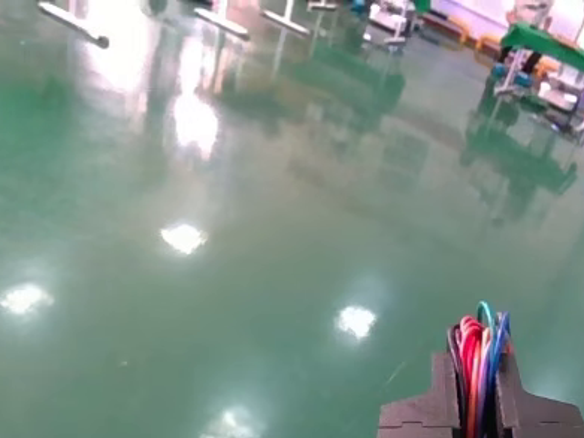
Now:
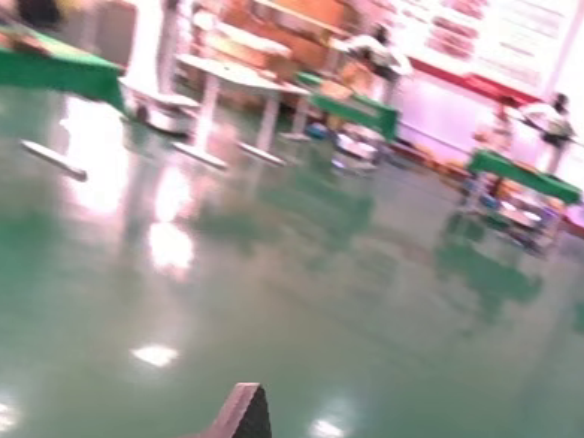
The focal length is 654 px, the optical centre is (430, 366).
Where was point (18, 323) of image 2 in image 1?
[47, 192]
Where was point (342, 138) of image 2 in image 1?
[373, 8]
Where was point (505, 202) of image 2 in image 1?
[542, 82]
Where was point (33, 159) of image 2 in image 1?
[50, 22]
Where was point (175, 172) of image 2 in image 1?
[197, 41]
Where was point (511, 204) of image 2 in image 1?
[548, 84]
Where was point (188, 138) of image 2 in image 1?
[211, 4]
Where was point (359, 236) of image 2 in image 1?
[387, 117]
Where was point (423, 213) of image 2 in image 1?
[455, 92]
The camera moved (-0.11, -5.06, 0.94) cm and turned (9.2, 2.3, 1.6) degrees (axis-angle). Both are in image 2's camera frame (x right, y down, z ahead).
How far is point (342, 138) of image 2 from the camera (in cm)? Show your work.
Same point in image 1: (373, 8)
Lens distortion: small
Without the rotation = (373, 8) rotated by (-9.2, -2.3, -1.6) degrees = (343, 135)
Disparity in y = 135 - 138 = -3 px, too small to triangulate
Depth ≈ 686.8 cm
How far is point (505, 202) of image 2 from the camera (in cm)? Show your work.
Same point in image 1: (542, 82)
Lens distortion: small
Without the rotation = (542, 82) rotated by (-9.2, -2.3, -1.6) degrees = (504, 198)
Disparity in y = 198 - 202 = -4 px, too small to triangulate
Depth ≈ 679.3 cm
